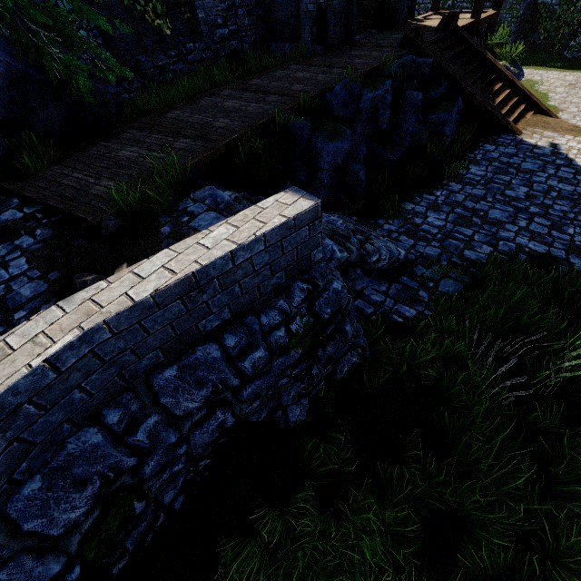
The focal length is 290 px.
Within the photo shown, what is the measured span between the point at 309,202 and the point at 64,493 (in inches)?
119

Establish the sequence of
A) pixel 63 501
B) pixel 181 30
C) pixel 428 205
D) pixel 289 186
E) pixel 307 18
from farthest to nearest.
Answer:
1. pixel 307 18
2. pixel 181 30
3. pixel 428 205
4. pixel 289 186
5. pixel 63 501

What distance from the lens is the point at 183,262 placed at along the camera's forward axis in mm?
2381

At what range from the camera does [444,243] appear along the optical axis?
6.13 meters

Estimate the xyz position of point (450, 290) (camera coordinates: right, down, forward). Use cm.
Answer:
(292, -1, 529)

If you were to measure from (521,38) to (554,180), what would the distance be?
3045 cm

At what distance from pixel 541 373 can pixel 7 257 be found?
715cm

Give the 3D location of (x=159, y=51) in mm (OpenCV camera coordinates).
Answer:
(-4011, -7314, 8883)

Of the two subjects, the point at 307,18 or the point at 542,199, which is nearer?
the point at 542,199

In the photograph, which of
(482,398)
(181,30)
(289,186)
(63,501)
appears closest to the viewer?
(63,501)

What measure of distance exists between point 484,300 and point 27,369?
5736 millimetres

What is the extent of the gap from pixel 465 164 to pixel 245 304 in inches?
333

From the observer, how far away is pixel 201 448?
287 centimetres

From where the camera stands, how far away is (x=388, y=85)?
6.82m

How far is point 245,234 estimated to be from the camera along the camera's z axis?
101 inches

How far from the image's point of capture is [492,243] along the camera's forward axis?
6020mm

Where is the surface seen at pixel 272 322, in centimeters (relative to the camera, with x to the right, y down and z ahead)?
(-18, 33, 299)

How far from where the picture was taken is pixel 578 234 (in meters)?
6.01

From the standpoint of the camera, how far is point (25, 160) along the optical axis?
5.15 meters

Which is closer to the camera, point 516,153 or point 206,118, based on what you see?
point 206,118

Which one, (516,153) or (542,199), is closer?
(542,199)

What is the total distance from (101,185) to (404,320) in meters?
5.51

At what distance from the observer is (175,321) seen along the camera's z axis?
2.48m
